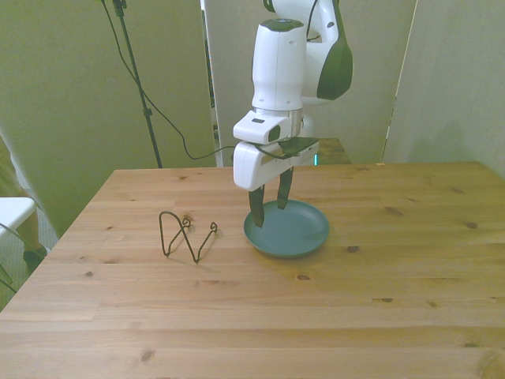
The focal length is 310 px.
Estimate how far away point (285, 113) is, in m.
0.501
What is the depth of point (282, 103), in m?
0.495
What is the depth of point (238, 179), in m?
0.511
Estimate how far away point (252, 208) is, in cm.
58.3
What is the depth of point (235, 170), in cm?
51.0
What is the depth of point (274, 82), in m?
0.480
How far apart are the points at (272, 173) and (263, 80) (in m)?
0.158
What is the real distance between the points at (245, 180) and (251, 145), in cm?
5.7
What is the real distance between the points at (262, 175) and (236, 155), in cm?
5.9
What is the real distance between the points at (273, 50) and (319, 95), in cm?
14.7
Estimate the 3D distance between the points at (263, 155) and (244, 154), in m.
0.041
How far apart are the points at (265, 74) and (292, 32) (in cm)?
7.0
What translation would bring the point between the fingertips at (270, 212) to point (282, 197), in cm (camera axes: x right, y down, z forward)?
2.6, -3.0, 1.9
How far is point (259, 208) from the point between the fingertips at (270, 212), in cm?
6.7
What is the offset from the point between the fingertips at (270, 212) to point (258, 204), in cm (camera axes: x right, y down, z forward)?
-2.5, -2.1, -6.6
